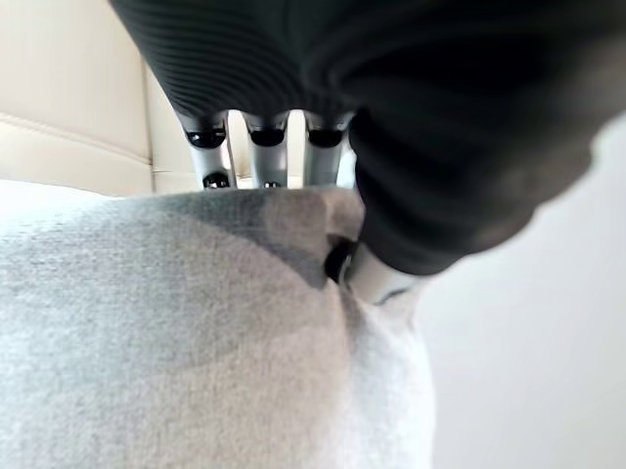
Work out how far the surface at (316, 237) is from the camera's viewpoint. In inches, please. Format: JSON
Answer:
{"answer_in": 4.6}
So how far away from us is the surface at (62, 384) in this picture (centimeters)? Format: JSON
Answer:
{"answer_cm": 8.7}
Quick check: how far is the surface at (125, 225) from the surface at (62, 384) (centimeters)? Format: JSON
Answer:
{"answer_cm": 5.0}
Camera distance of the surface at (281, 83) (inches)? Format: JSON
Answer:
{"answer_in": 2.9}
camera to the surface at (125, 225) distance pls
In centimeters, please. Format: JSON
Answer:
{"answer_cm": 10.2}
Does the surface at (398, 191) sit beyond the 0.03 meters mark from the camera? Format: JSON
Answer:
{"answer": true}
